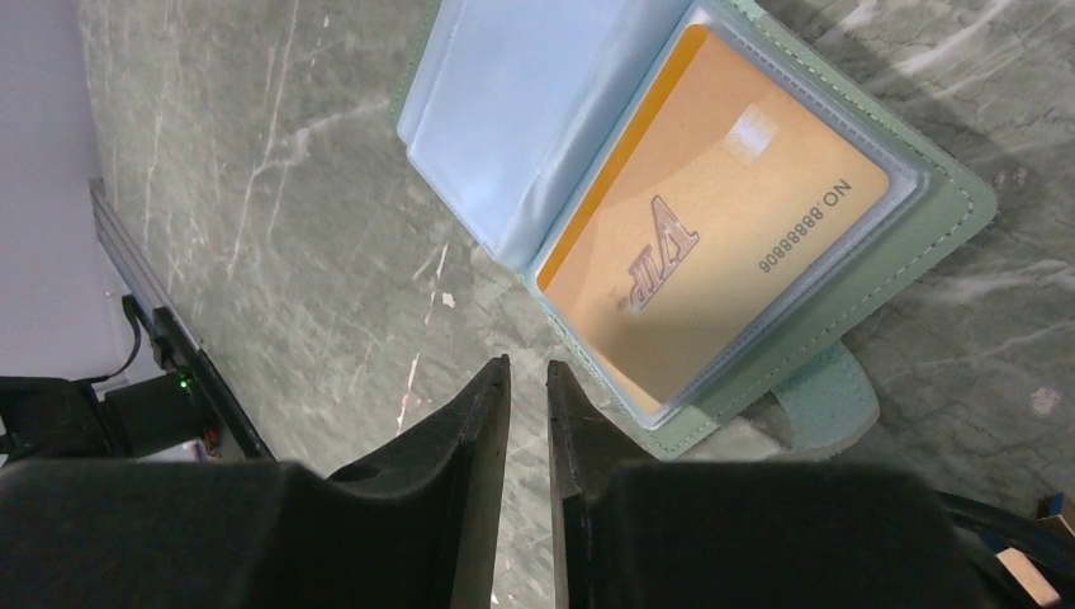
range to the thin credit card	12.0 centimetres
width across the thin credit card	5.4 centimetres
